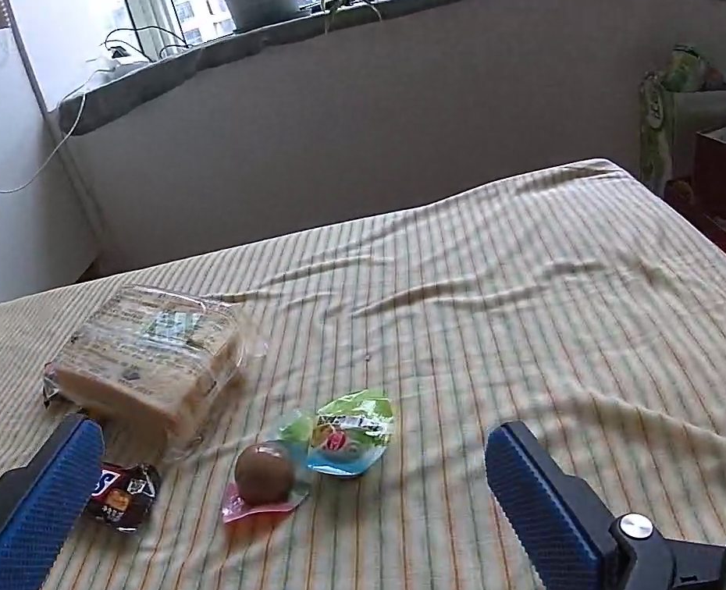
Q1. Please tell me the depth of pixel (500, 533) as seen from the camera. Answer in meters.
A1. Close to 0.162 meters.

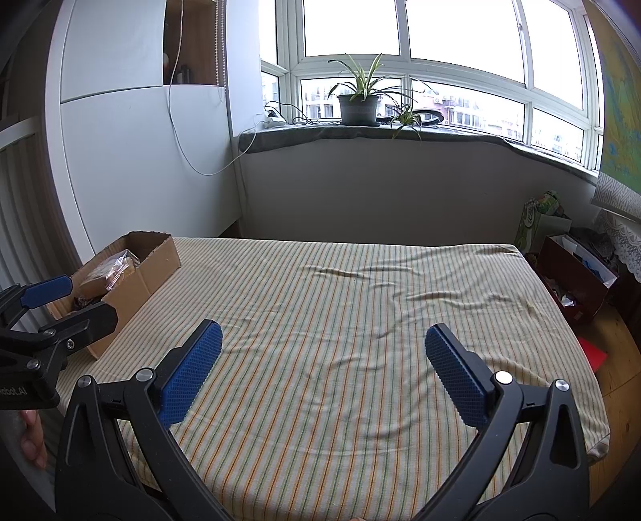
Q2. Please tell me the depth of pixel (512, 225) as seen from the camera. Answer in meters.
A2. Close to 0.730 meters.

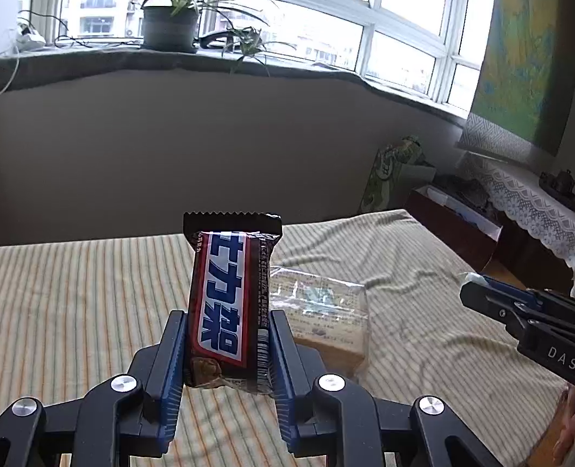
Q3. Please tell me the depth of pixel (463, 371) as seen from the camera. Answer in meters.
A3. Close to 0.296 meters.

